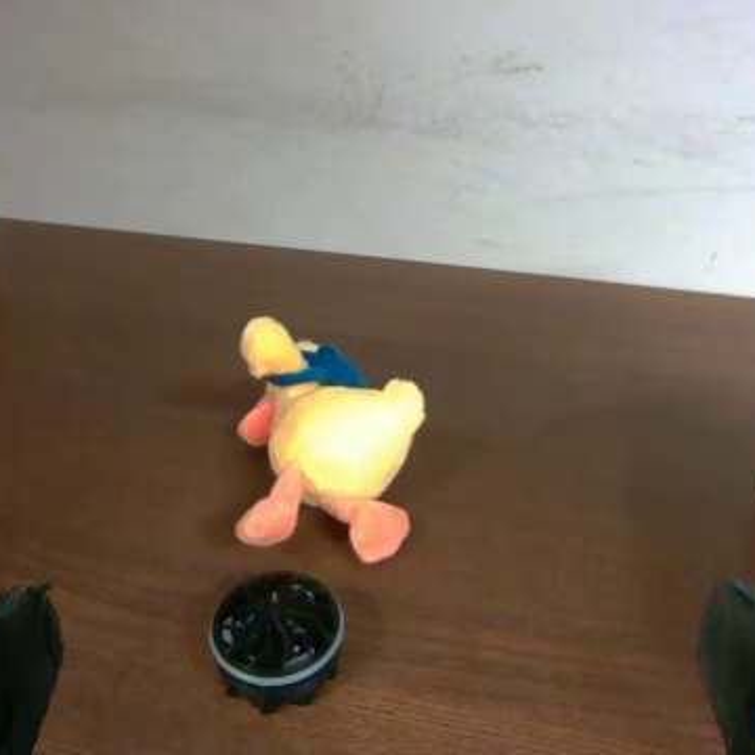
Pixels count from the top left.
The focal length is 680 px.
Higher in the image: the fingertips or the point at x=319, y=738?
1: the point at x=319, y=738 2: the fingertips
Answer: 2
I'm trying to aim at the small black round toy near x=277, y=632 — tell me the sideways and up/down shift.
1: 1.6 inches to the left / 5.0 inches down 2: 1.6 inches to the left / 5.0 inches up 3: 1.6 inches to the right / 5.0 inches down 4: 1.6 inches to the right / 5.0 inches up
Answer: 1
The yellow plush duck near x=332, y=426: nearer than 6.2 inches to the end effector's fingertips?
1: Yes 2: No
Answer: 2
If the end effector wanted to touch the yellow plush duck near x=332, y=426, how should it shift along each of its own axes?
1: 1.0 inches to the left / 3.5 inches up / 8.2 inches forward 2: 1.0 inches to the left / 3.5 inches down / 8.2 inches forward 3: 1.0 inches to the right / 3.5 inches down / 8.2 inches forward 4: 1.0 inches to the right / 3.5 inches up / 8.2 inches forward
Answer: 2
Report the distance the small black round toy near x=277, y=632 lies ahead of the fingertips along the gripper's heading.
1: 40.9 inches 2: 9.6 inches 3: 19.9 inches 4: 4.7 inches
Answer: 4
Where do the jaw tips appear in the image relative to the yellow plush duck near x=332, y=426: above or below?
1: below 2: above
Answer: 1
